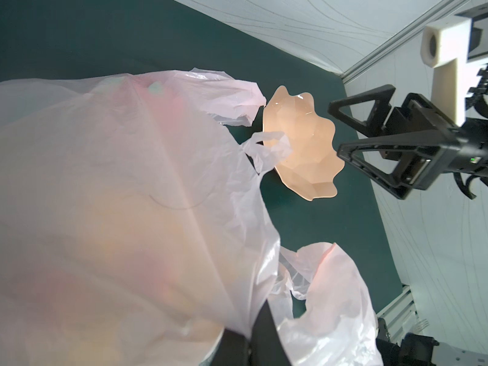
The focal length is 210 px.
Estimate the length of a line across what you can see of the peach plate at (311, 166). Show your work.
Physical size ≈ 24.3 cm
Edges: (286, 89), (321, 197)
Size in the image = sqrt((321 - 286)^2 + (197 - 89)^2) = 114 px
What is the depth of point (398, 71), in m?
0.66
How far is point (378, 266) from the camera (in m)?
0.59
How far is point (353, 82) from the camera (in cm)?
75.9
